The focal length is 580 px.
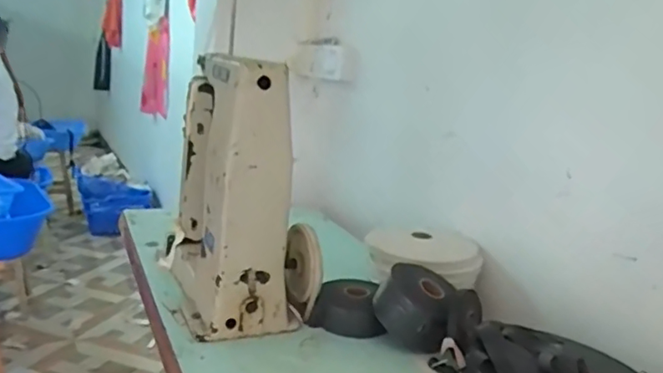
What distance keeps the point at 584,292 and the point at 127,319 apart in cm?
195.3

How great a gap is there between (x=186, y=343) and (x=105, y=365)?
55.40 inches

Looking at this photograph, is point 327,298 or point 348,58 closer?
point 327,298

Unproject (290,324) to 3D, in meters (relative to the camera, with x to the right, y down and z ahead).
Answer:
(-0.063, 0.210, 0.892)

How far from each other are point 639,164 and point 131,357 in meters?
1.900

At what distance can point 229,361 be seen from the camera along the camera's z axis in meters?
0.810

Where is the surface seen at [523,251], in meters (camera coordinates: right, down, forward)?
(0.317, 0.107, 0.961)

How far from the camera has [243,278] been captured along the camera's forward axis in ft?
2.791

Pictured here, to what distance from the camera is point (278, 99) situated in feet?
2.688

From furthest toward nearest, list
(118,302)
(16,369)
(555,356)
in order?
(118,302) → (16,369) → (555,356)

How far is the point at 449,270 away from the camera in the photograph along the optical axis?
959 millimetres

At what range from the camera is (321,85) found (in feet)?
5.095

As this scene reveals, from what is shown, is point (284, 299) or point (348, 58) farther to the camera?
point (348, 58)

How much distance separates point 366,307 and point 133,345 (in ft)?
5.268

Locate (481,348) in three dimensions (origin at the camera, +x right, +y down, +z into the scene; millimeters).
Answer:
(193, 209, 754)

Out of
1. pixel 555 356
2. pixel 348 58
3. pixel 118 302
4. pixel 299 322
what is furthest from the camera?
pixel 118 302

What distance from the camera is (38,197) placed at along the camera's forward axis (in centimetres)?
190.7

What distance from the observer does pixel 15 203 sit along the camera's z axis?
1.712 metres

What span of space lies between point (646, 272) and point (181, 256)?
2.420ft

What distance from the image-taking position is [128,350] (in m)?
2.178

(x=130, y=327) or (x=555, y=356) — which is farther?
(x=130, y=327)

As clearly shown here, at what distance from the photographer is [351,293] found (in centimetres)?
92.5

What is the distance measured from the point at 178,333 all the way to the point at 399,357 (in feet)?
1.065
